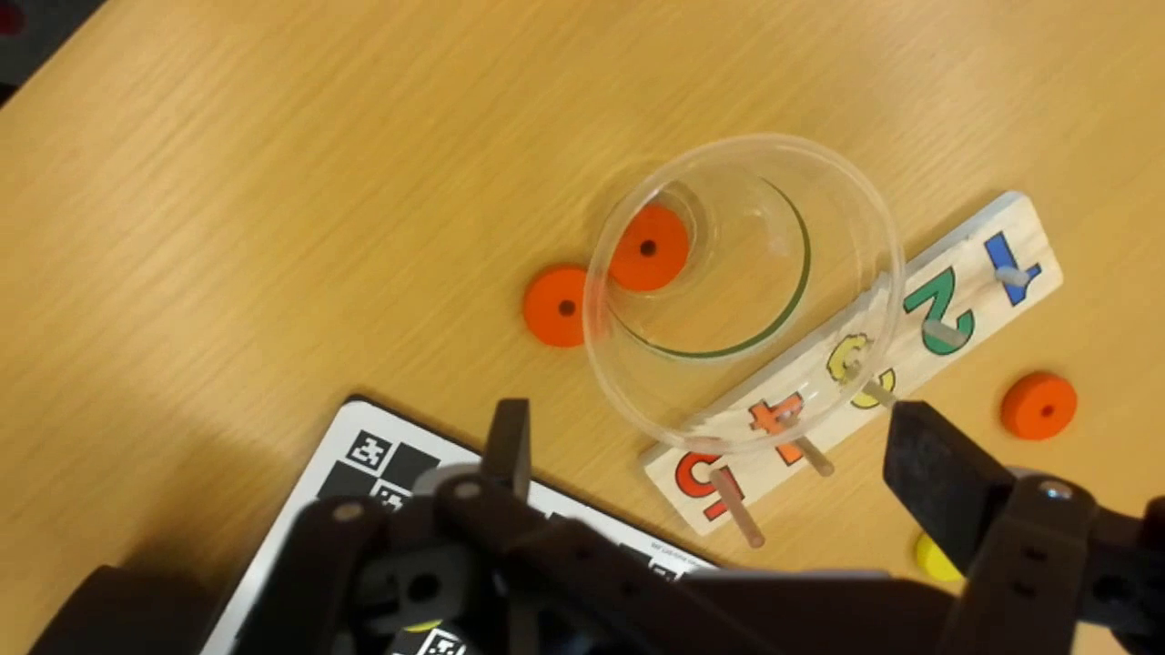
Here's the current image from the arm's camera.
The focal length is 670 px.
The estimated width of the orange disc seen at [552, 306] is 2.5cm.
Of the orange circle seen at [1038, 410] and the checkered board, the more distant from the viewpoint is the orange circle.
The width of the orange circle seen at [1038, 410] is 3.7cm.
